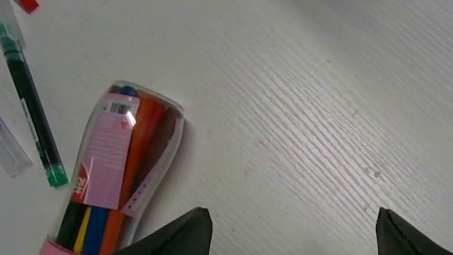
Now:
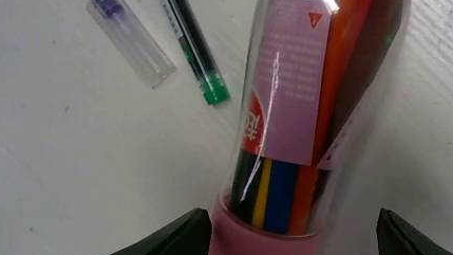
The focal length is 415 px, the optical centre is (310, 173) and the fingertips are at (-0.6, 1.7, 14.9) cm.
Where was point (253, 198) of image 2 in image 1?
[76, 233]
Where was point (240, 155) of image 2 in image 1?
[69, 204]
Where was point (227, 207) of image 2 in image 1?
[54, 240]
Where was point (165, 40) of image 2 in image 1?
[28, 146]
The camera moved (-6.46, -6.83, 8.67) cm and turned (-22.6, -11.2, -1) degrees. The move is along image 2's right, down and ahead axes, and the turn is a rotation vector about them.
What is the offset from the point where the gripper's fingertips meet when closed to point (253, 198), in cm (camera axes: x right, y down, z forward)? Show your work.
Match in image 1: (76, 233)
Lens distortion: small
Without the rotation = (76, 233) rotated by (22.6, 11.2, 1) degrees = (171, 65)
Shift in y = 65 - 198 = -133 px
Pixels from centre = 65 - 173 = -108 px
Depth = (focal length * move down - pixels from centre * move ahead) / shift = (415 * (-6.83) - (-108) * 8.67) / (-133) = (-2834.45 - (-936.36)) / (-133) = -1898.09 / (-133) = 14.3 cm
Right of the camera = (x - centre x) * depth / focal length = (253 - 310) * 14.3 / 415 = -2.0 cm
Down from the camera = (y - centre y) * depth / focal length = (198 - 173) * 14.3 / 415 = 0.9 cm
Offset = (right, down, depth) - fingertips = (-2.0, 0.9, 14.3) - (-0.6, 1.7, 14.9) = (-1.4, -0.8, -0.6) cm
Would the fingertips close on that exact spot? maybe
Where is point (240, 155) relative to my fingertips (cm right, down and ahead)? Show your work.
Match in image 1: (69, 204)
Lens distortion: small
Without the rotation = (69, 204) rotated by (22.6, 11.2, 1) degrees = (160, 36)
Shift in y = 36 - 155 = -119 px
Pixels from centre = 36 - 173 = -137 px
Depth = (focal length * move down - pixels from centre * move ahead) / shift = (415 * (-6.83) - (-137) * 8.67) / (-119) = (-2834.45 - (-1187.79)) / (-119) = -1646.66 / (-119) = 13.8 cm
Right of the camera = (x - centre x) * depth / focal length = (240 - 310) * 13.8 / 415 = -2.3 cm
Down from the camera = (y - centre y) * depth / focal length = (155 - 173) * 13.8 / 415 = -0.6 cm
Offset = (right, down, depth) - fingertips = (-2.3, -0.6, 13.8) - (-0.6, 1.7, 14.9) = (-1.7, -2.3, -1.1) cm
Would the fingertips close on that exact spot? no
